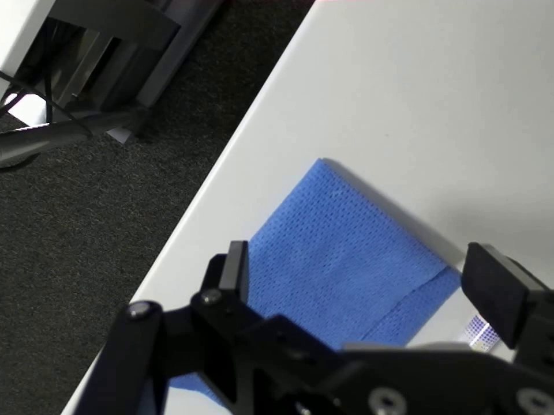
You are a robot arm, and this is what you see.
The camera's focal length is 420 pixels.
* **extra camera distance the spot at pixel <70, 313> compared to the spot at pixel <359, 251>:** 92.3 centimetres
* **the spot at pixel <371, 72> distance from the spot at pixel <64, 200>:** 104.7 centimetres
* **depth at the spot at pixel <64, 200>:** 109.9 centimetres
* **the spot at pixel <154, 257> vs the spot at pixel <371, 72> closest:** the spot at pixel <371, 72>
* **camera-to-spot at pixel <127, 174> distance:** 107.9 centimetres
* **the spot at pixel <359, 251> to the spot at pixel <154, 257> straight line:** 96.1 centimetres
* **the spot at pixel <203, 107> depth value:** 103.1 centimetres
